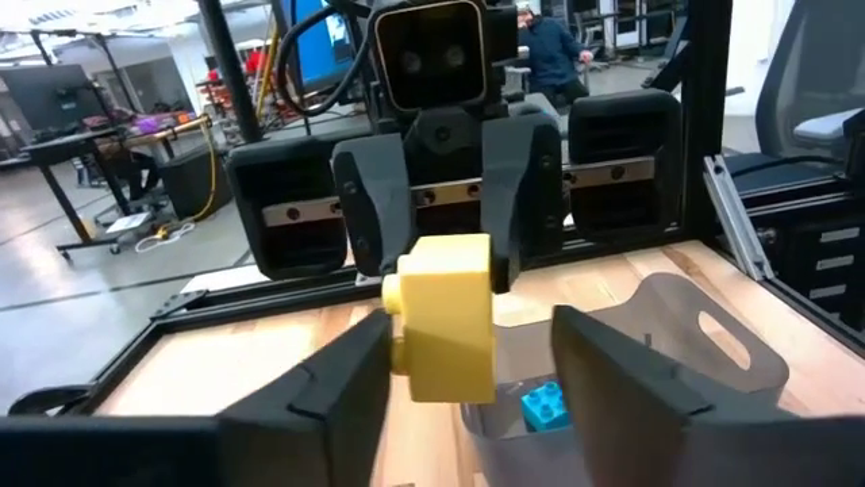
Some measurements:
How close are the fingertips to the small blue brick at (545, 414), distance-wise?
Answer:
Distance is 24.8 cm.
